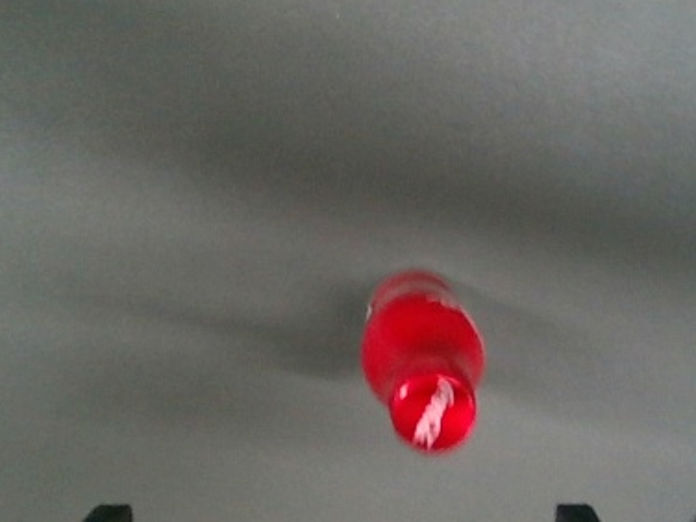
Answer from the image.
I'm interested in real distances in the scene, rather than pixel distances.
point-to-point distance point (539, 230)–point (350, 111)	122 mm
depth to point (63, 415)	411 mm
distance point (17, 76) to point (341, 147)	180 mm
